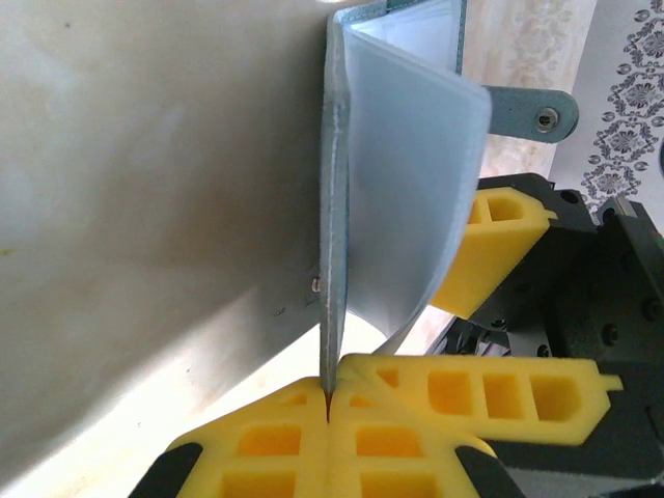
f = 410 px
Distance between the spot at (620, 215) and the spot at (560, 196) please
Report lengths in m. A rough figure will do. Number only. 0.02
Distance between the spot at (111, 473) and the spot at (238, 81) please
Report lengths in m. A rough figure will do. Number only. 0.10
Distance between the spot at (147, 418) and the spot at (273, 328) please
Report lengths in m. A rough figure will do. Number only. 0.05
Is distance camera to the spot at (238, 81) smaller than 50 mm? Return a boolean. False
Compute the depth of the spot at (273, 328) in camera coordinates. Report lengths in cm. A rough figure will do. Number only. 13
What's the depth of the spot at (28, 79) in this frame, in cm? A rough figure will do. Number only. 6
